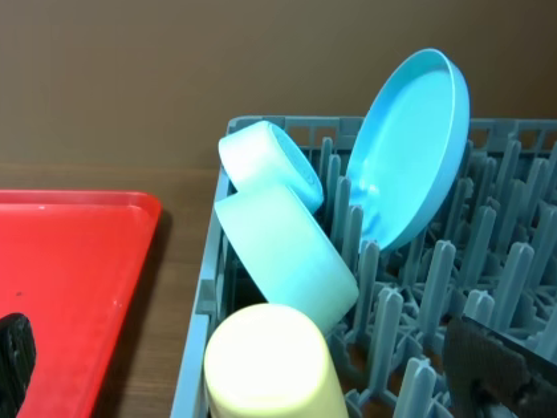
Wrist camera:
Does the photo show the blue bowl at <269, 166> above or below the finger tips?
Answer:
above
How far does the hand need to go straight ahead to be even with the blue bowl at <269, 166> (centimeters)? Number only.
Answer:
25.8
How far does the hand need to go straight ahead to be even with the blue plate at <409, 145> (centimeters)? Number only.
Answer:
32.0
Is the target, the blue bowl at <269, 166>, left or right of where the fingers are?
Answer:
right
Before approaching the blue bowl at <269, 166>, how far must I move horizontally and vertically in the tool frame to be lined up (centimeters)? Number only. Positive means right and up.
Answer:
[+2.4, -6.9]
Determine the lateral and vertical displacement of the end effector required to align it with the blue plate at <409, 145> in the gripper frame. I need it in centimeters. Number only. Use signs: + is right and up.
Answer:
[+16.2, -7.2]
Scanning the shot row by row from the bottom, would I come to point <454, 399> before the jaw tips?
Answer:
yes
